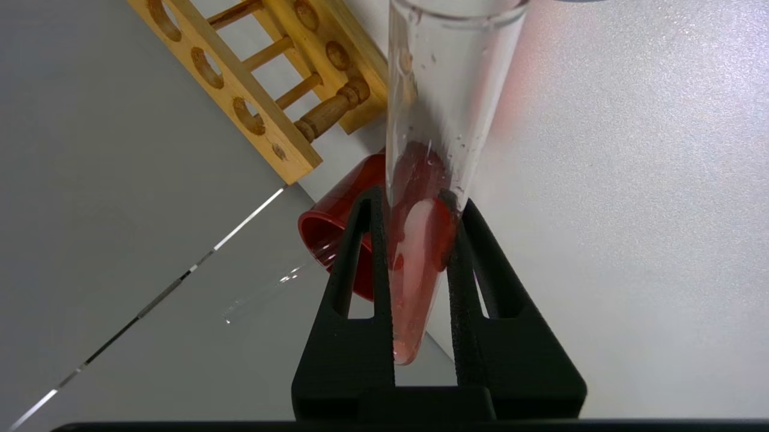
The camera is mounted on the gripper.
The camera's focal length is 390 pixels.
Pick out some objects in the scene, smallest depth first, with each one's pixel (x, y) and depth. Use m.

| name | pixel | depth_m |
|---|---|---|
| wooden test tube rack | [335, 59] | 0.247 |
| red cup | [321, 228] | 0.272 |

